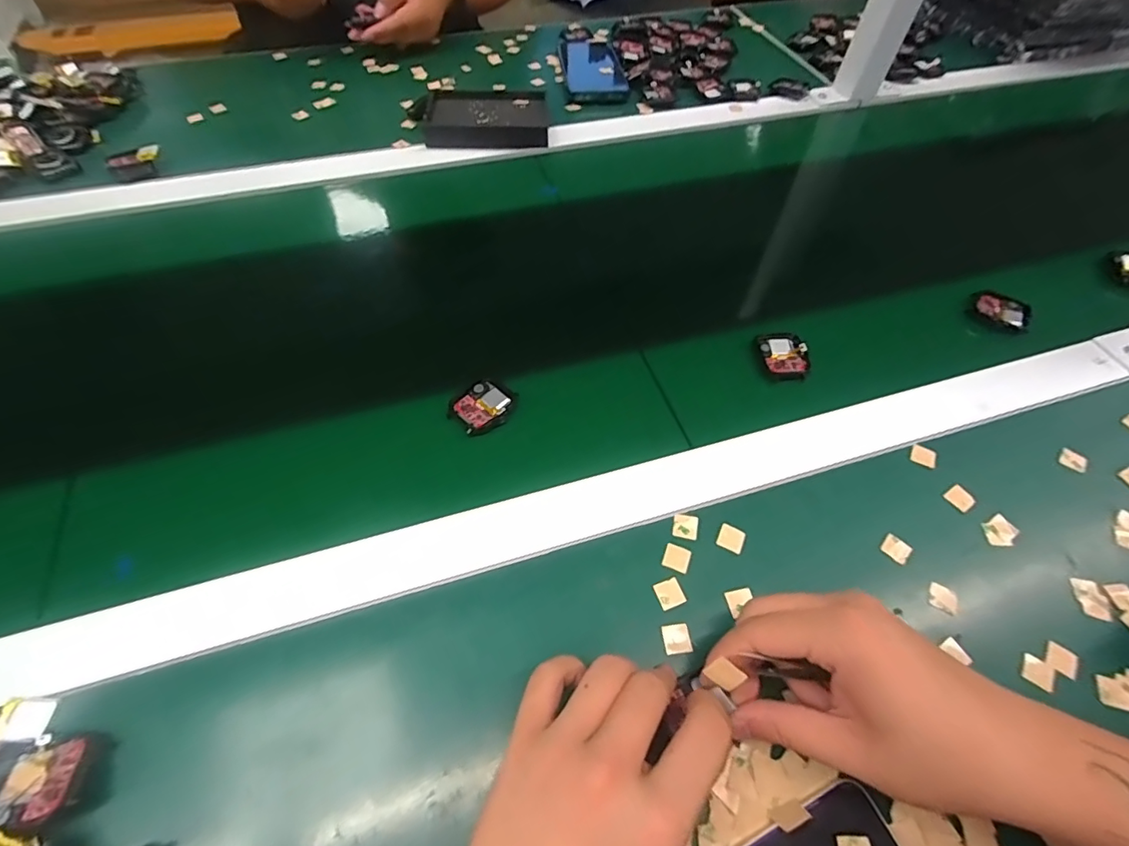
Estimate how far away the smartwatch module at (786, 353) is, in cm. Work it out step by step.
Edges: (756, 348), (808, 349)
Real span ≈ 4.2 cm
Span in the image = √((808 - 756)² + (349 - 348)²) = 52 px
Focal length ≈ 510 px
Distance = focal length · real span / span in the image = 510 · 4.2 / 52 = 41.2 cm
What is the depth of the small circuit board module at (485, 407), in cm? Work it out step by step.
Edges: (465, 430), (512, 393)
Real span ≈ 4.5 cm
Span in the image = √((512 - 465)² + (430 - 393)²) = 60 px
Distance = focal length · real span / span in the image = 510 · 4.5 / 60 = 38.2 cm
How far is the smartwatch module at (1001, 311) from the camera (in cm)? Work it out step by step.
Edges: (970, 302), (1030, 320)
Real span ≈ 5.4 cm
Span in the image = √((1030 - 970)² + (320 - 302)²) = 63 px
Distance = focal length · real span / span in the image = 510 · 5.4 / 63 = 43.7 cm
